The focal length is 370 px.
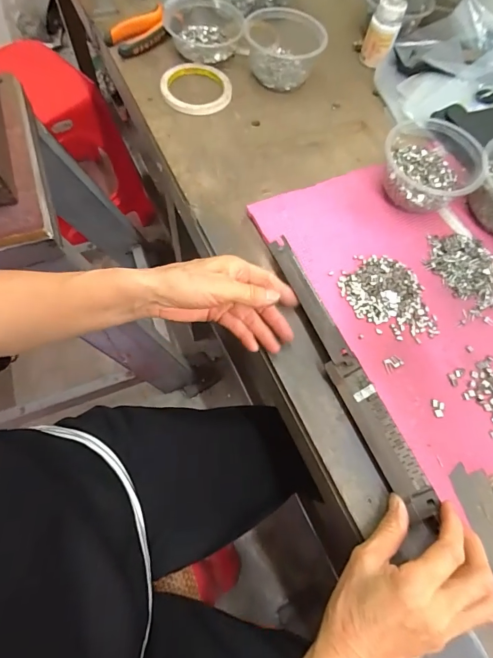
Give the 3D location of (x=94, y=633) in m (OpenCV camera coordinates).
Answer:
(-0.117, 0.235, 0.313)

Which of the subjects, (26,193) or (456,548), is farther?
(26,193)

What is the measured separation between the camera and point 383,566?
11.59 inches

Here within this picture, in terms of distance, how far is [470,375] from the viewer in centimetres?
37.5

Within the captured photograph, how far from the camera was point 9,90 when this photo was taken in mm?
550

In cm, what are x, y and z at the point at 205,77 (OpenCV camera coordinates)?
(-5.9, -36.6, 51.7)

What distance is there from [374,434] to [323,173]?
316mm

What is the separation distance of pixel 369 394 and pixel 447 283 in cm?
17.1

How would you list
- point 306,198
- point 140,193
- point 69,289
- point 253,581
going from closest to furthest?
point 69,289 < point 306,198 < point 253,581 < point 140,193

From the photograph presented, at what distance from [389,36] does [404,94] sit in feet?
0.283

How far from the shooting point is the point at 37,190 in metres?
0.470

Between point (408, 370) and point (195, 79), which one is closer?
point (408, 370)

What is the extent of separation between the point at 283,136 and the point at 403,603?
0.506m

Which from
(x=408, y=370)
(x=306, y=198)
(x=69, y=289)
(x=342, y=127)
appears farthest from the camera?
(x=342, y=127)

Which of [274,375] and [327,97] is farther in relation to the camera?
[327,97]

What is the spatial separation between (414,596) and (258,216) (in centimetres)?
36.5

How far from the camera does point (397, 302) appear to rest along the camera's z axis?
0.394m

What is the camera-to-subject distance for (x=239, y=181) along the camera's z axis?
461 mm

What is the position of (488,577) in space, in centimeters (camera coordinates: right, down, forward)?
(17.2, 17.4, 27.3)

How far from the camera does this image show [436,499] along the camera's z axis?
32.2cm

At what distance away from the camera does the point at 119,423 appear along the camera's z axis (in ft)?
1.686

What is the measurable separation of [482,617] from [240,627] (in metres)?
0.312

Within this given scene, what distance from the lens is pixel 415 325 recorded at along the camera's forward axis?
0.390 meters
